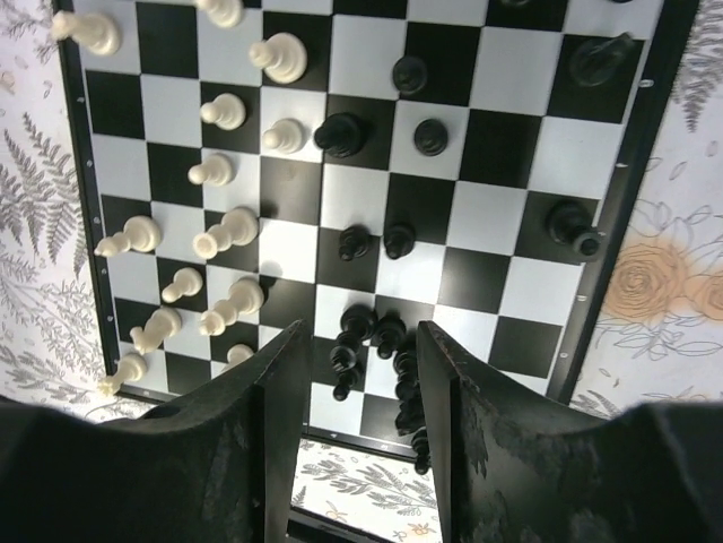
The lateral move that lines the hand up with the chessboard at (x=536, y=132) is 0.08 metres right.
To grasp the small black pawn at (x=430, y=135), the jaws have to slide right.
The forward distance from the fingertips along the gripper's pointing direction to the chessboard is 0.09 metres.
Judging by eye, the small black pawn at (x=430, y=135) is 0.19 metres from the camera.
